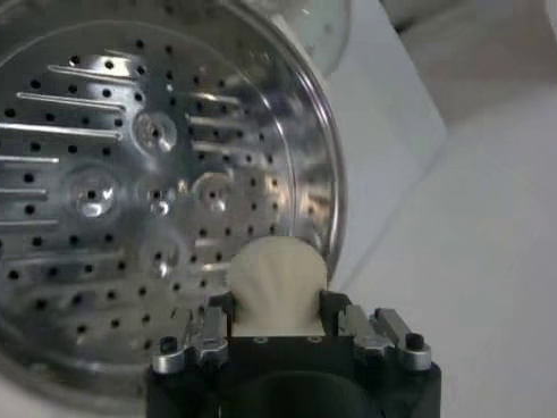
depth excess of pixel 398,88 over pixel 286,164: 32.1 centimeters.
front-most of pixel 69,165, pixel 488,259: Pixel 69,165.
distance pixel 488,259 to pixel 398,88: 36.2 centimeters.
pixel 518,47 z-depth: 87.9 centimeters.
